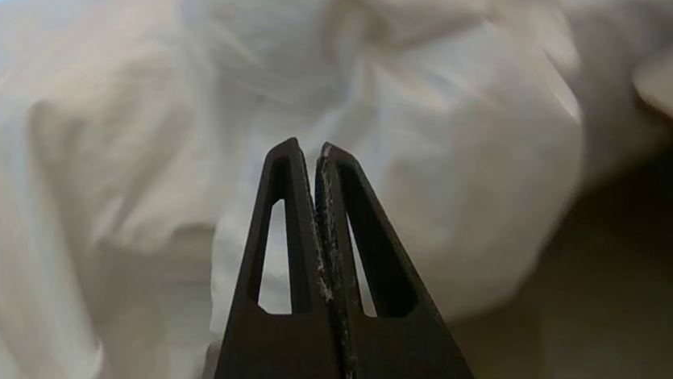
What's the camera's distance to point (x=68, y=117) in meters?
0.283

Estimate how far point (x=238, y=42) lies from point (x=606, y=131) in the physical scene. (Unit: meters)
0.436

What depth does the camera see point (x=157, y=49) at in meters?
0.315

Is the distance from the camera to point (x=413, y=7) smaller than the distance from the camera to point (x=554, y=24)? Answer yes or no.
yes

Is point (x=271, y=78) less than 0.5 m out from the lens? Answer yes or no.
yes

distance from camera to point (x=606, y=131) in meters?
0.549

